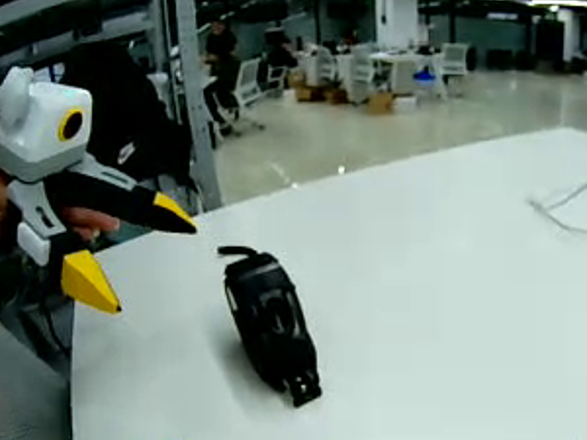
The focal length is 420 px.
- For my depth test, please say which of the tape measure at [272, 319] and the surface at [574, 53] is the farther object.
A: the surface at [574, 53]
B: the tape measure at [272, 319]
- A: the surface at [574, 53]
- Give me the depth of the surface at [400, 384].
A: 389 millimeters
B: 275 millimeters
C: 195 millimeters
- B: 275 millimeters
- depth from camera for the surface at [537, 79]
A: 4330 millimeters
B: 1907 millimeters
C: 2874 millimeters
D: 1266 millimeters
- A: 4330 millimeters
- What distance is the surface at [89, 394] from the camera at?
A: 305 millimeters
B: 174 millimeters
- A: 305 millimeters
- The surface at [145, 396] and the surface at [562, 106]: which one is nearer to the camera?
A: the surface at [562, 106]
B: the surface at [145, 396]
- B: the surface at [145, 396]
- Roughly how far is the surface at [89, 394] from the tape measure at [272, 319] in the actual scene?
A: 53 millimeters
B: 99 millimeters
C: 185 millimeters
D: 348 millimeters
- C: 185 millimeters
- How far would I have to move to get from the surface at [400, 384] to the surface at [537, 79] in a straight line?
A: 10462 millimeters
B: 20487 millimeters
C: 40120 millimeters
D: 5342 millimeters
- D: 5342 millimeters
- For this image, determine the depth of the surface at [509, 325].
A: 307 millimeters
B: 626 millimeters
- A: 307 millimeters
